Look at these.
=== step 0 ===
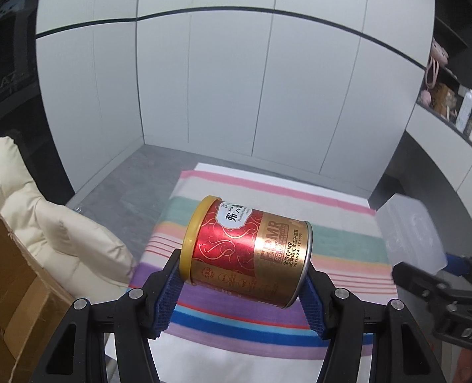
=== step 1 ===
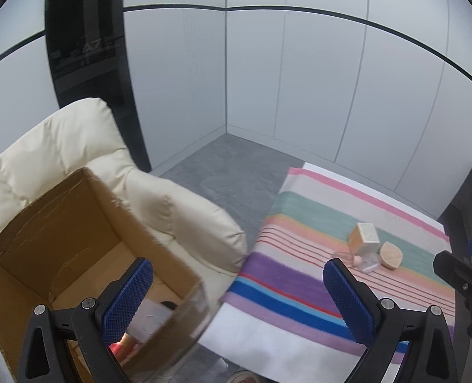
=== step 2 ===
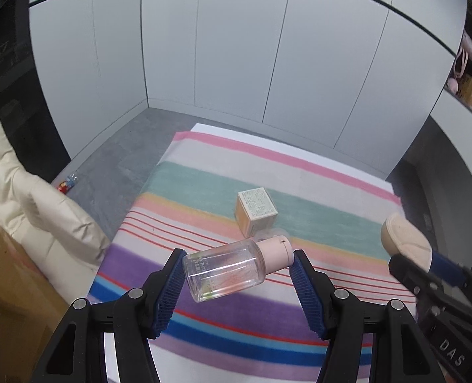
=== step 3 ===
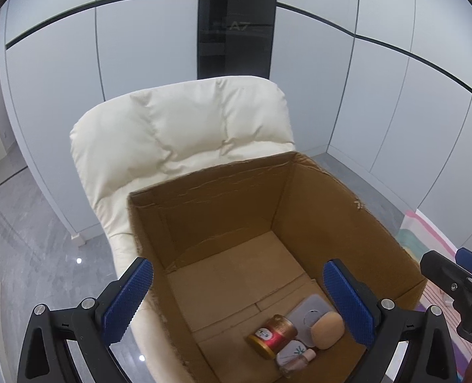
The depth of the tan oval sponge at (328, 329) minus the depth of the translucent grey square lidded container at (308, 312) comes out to -40 millimeters.
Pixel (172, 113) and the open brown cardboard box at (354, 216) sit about 385 millimeters from each other.
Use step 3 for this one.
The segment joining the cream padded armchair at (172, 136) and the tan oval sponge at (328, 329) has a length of 468 millimeters.
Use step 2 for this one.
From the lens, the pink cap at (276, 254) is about 106 millimeters away.
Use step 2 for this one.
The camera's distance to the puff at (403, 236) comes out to 120 millimeters.
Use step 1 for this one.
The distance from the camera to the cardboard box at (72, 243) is 309 millimeters.
